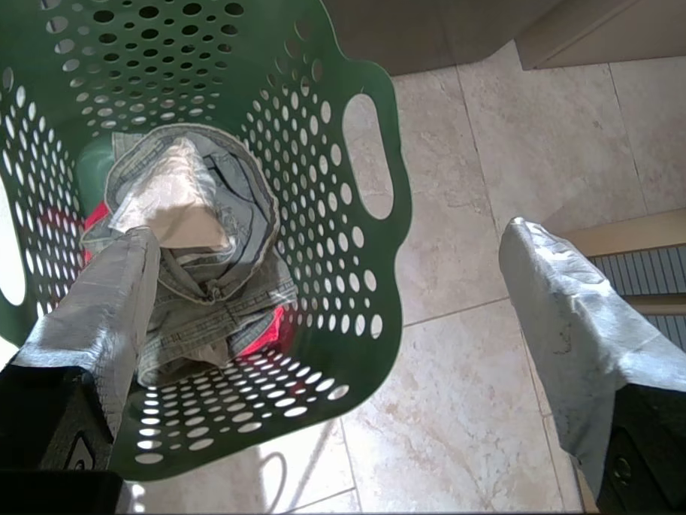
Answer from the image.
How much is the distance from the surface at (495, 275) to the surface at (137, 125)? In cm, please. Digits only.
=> 56.8
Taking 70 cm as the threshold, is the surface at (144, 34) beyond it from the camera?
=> no
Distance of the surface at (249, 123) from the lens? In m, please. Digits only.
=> 0.559
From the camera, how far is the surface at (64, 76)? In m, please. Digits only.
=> 0.414
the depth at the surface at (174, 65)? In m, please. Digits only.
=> 0.475
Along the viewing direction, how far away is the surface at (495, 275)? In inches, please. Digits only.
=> 31.2
